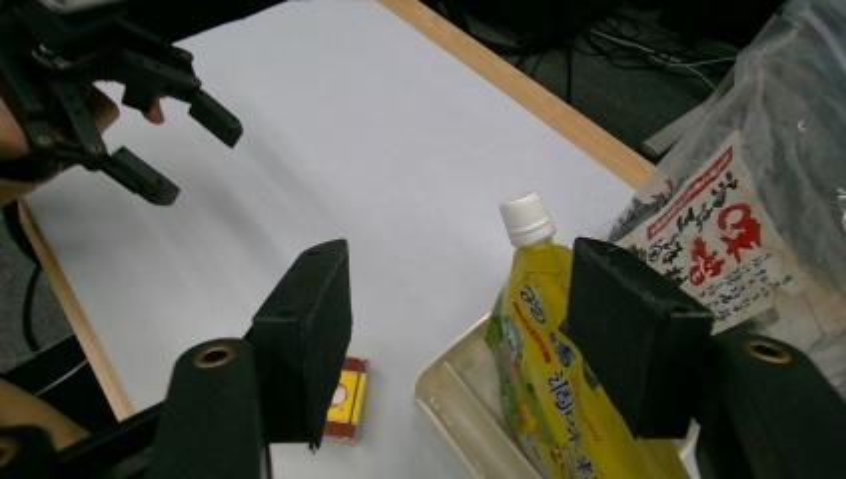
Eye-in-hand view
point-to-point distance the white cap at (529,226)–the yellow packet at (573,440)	11.2 cm
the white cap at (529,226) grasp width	1.9 cm
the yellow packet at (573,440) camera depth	21.7 cm
